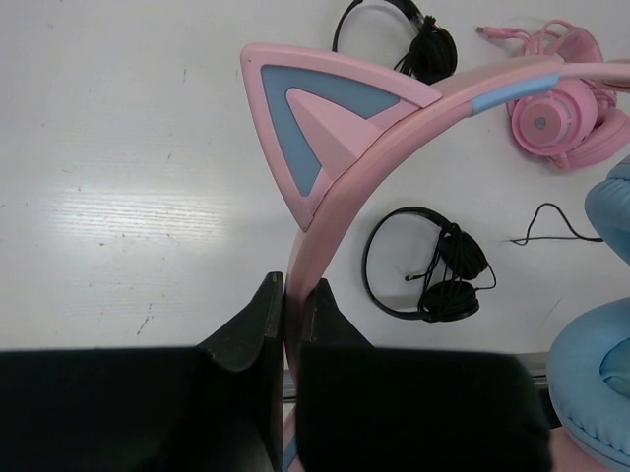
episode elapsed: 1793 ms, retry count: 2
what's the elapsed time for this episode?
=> 1793 ms
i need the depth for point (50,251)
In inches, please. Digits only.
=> 17.2
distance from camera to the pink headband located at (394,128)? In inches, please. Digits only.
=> 4.1
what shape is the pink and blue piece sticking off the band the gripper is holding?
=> It's roughly triangular, like a cat ear.
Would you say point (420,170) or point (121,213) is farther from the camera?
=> point (420,170)
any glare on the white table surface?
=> Yes, there's a bright patch of reflected light on the left side of the table.
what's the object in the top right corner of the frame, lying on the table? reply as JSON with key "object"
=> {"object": "pink headphones"}
